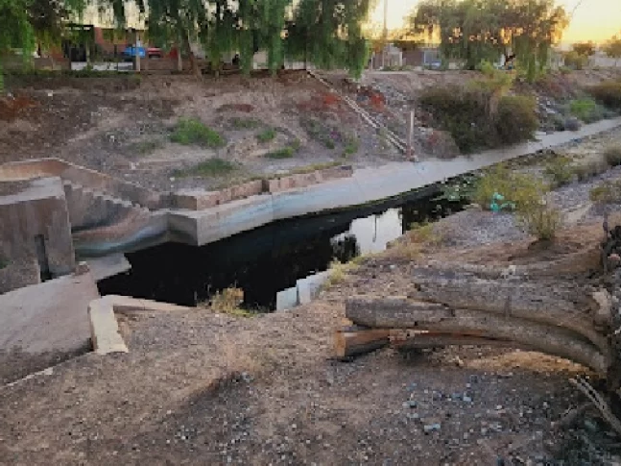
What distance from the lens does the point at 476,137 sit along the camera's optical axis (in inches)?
1097

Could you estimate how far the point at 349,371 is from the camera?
631 centimetres

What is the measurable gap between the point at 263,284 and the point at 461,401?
909 centimetres

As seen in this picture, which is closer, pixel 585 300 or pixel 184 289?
pixel 585 300

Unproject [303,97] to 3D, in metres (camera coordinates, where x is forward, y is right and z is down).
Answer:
(26.03, -0.31, -6.31)

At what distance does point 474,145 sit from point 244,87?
11706mm

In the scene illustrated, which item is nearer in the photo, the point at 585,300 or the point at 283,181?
the point at 585,300

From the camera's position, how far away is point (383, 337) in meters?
6.65

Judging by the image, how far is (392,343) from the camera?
658 cm

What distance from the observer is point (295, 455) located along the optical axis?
4.80 metres

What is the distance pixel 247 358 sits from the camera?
266 inches

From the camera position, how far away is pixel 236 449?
4.97 m

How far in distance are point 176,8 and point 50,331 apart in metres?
16.9

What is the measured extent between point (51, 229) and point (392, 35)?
130 feet

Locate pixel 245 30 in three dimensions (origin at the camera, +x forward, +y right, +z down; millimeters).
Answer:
(23225, -2711, -8417)

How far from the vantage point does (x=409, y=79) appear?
1239 inches

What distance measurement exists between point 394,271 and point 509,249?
2227 millimetres

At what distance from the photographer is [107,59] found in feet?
93.9

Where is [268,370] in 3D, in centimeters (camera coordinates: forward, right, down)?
(649, -49, 159)

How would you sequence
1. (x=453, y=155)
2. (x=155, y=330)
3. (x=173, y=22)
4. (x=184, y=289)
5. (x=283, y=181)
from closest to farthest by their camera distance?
(x=155, y=330) → (x=184, y=289) → (x=283, y=181) → (x=173, y=22) → (x=453, y=155)

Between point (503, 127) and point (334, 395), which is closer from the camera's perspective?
point (334, 395)

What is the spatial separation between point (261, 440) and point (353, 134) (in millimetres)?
20967

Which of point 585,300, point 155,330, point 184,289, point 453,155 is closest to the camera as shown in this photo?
point 585,300
